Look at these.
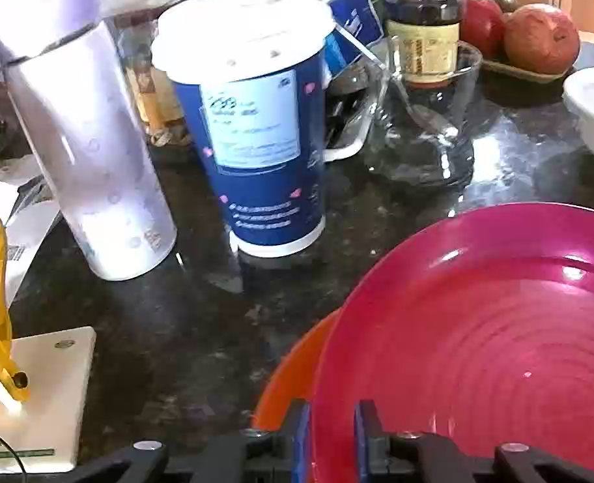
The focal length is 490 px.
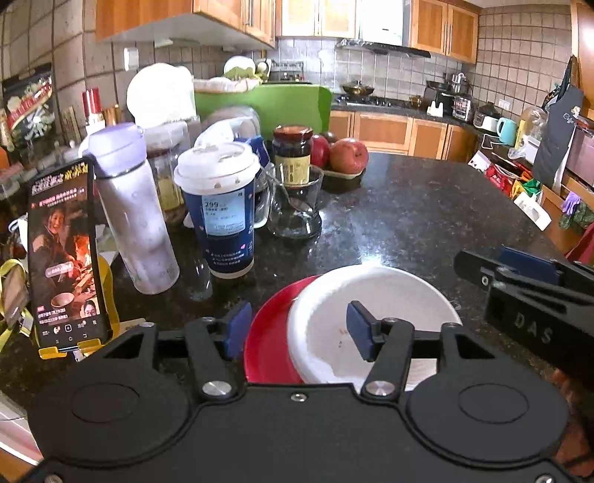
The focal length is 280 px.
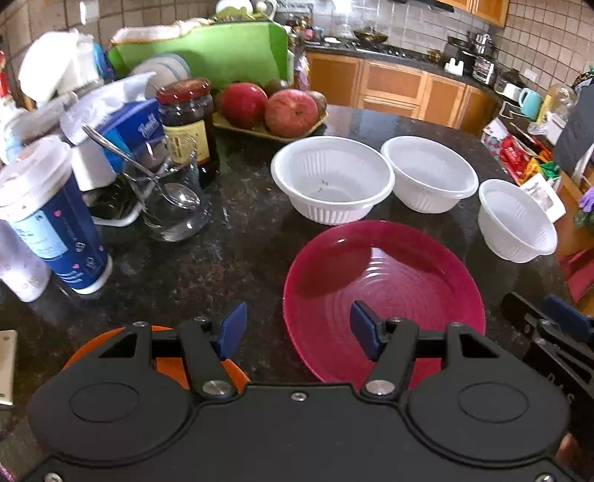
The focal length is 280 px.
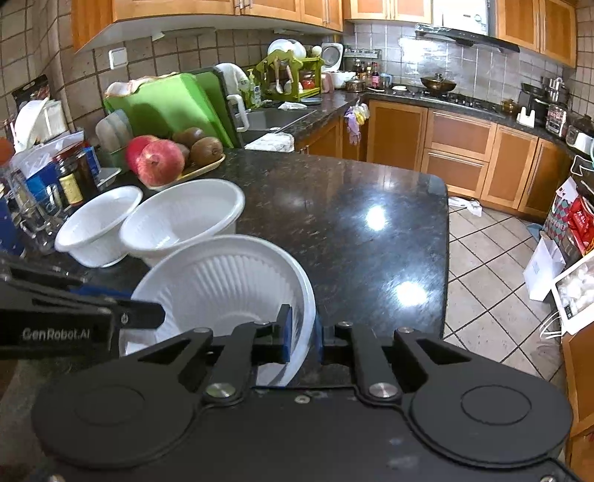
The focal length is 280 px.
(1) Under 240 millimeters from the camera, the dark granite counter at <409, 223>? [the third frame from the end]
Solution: Nope
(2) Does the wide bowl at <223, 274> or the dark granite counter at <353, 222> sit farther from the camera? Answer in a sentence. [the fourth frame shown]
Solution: Between the dark granite counter at <353, 222> and the wide bowl at <223, 274>, the one that lies farther from the camera is the dark granite counter.
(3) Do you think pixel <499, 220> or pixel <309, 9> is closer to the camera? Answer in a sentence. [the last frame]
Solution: Between pixel <499, 220> and pixel <309, 9>, the one that comes first in depth is pixel <309, 9>.
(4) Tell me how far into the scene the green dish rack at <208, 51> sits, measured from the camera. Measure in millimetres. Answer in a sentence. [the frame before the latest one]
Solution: The distance between the lens and the green dish rack at <208, 51> is 440 millimeters.
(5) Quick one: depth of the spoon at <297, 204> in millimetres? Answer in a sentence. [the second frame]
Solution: The spoon at <297, 204> lies at roughly 395 millimeters from the camera.
